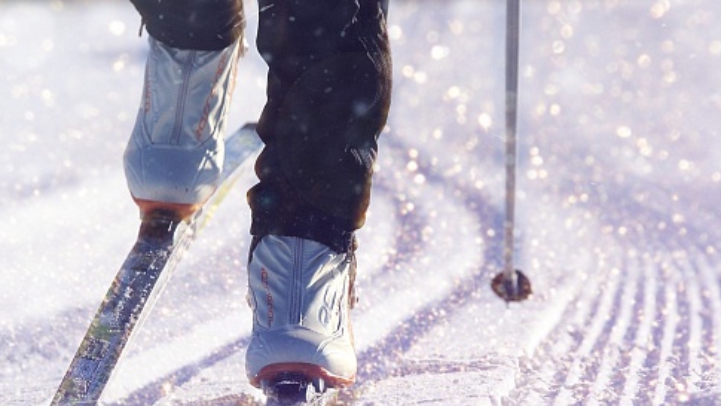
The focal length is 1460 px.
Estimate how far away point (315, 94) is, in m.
1.156
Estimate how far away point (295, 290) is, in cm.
118.8
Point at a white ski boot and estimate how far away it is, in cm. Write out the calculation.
Position in the image: (180, 128)
Endpoints: (161, 210), (198, 51)
Span in the image = √((198 - 161)² + (210 - 51)²) = 163 px
Physical span ≈ 15.0 cm
Depth = focal length × physical span / span in the image = 1460 × 15.0 / 163 = 134.4 cm
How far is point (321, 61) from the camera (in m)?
1.155
